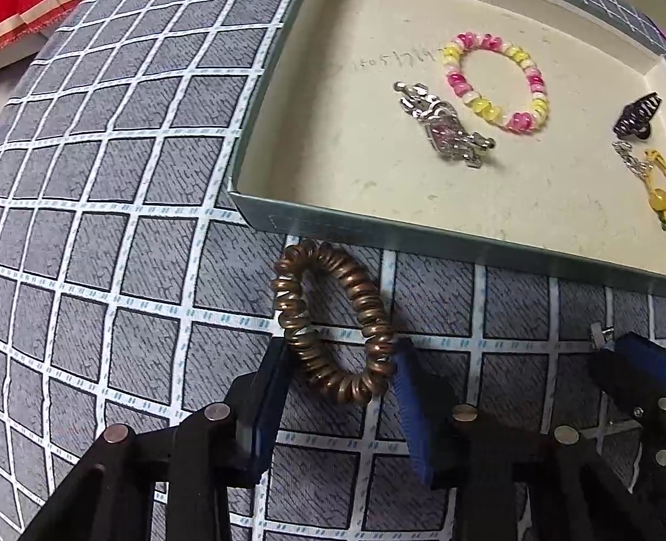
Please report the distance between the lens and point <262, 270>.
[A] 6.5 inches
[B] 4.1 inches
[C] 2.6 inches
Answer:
B
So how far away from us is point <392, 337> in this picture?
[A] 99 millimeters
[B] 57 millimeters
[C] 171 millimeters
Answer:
A
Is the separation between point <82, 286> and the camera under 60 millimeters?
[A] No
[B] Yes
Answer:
A
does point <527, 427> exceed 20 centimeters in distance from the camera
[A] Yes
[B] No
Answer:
B
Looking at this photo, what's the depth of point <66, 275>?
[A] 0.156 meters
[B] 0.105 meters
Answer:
B
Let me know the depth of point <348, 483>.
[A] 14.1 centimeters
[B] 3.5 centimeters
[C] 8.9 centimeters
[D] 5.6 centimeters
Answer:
C
